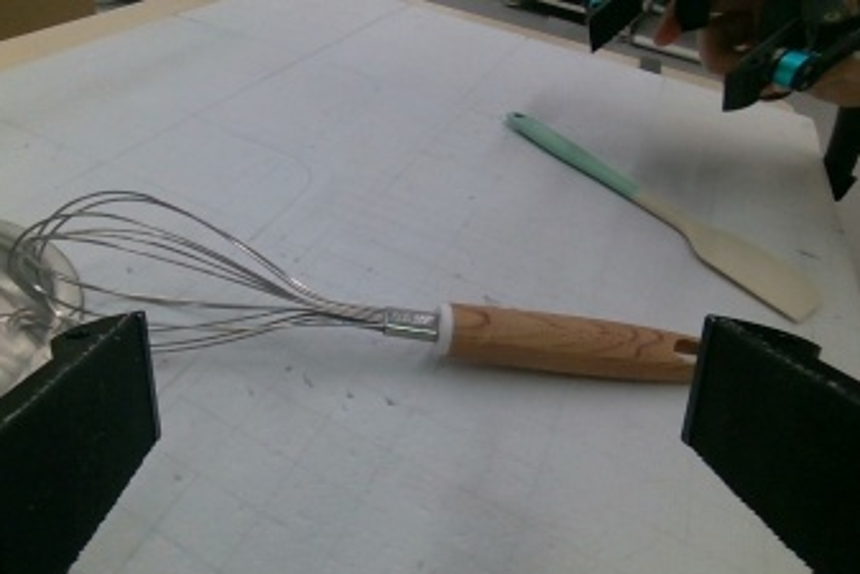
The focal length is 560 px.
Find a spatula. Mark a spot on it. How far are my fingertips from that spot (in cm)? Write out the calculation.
Where the fingertips would meet: pixel (412, 342), depth ~ 11.4 cm
Spatula: pixel (741, 261), depth ~ 29.2 cm
Forward = object depth - fingertip depth = 29.2 - 11.4 = 17.8 cm
Right of the fingertips ~ 19.0 cm
Down from the fingertips ~ -3.1 cm
Straight-line distance = sqrt(forward**2 + right**2 + down**2) = sqrt(17.8**2 + 19.0**2 + (-3.1)**2) = 26.2 cm
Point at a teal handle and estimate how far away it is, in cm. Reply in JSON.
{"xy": [524, 123], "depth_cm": 36.5}
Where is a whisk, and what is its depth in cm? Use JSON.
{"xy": [133, 233], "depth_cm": 25.3}
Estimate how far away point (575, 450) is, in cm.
19.5
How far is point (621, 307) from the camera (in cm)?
25.5
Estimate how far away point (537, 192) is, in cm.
31.9
